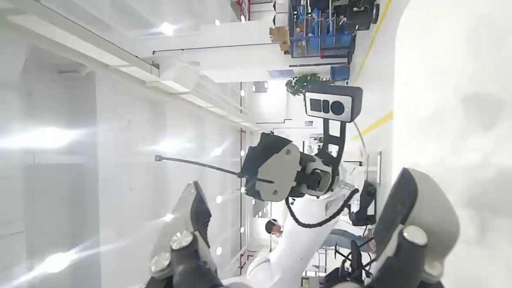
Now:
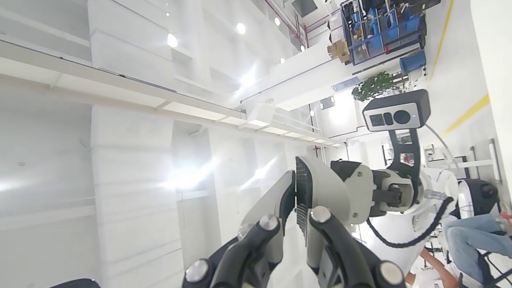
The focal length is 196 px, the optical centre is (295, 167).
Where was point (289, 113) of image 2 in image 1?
[217, 86]
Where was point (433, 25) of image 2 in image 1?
[359, 47]
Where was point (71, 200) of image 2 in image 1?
out of view
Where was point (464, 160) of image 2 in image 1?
[361, 164]
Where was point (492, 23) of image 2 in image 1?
[408, 56]
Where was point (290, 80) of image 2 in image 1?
[224, 49]
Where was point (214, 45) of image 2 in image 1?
out of view
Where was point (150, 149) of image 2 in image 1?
out of view
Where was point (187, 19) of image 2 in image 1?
out of view
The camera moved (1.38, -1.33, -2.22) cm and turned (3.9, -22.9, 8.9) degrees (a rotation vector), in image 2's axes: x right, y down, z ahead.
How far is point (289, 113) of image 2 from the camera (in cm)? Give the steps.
Match in image 1: (217, 86)
Lens distortion: small
Corrected for the turn = (217, 86) rotated by (-3.9, 22.9, -8.9) degrees = (290, 113)
Shift in x = 290 - 289 = 1 px, too small to triangulate
Depth by eye: about 701.8 cm
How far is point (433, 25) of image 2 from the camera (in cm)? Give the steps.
Match in image 1: (359, 47)
Lens distortion: small
Corrected for the turn = (359, 47) rotated by (-3.9, 22.9, -8.9) degrees = (434, 24)
Shift in x = 434 - 433 = 1 px, too small to triangulate
Depth by eye: about 351.3 cm
